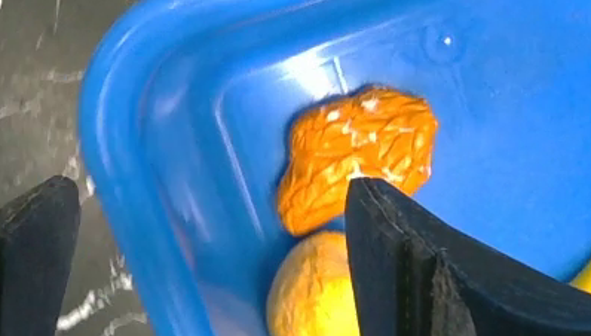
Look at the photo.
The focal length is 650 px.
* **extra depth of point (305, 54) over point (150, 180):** 113 mm.
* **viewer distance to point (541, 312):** 69 mm.
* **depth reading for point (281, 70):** 314 mm.
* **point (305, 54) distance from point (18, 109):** 143 mm.
